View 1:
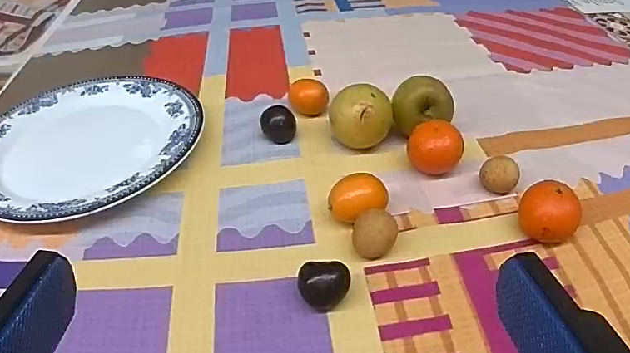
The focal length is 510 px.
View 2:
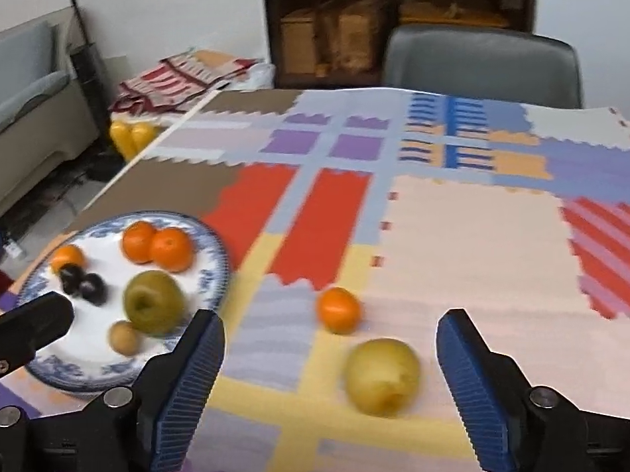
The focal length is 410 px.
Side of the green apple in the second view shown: left.
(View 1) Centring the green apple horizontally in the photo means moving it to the left.
